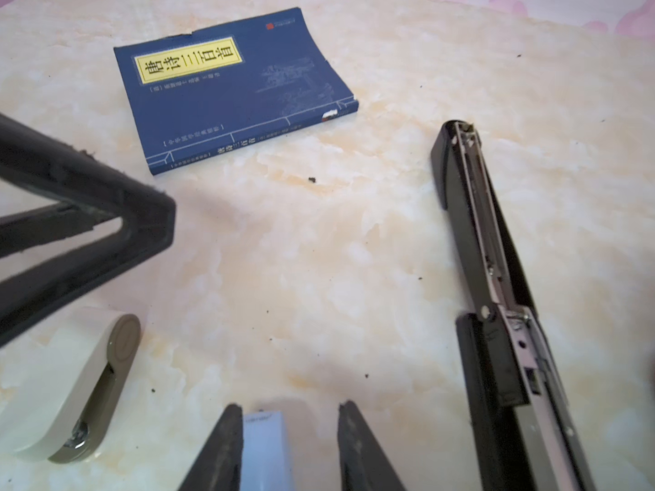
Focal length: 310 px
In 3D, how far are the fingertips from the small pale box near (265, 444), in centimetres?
I estimate 4.3 cm.

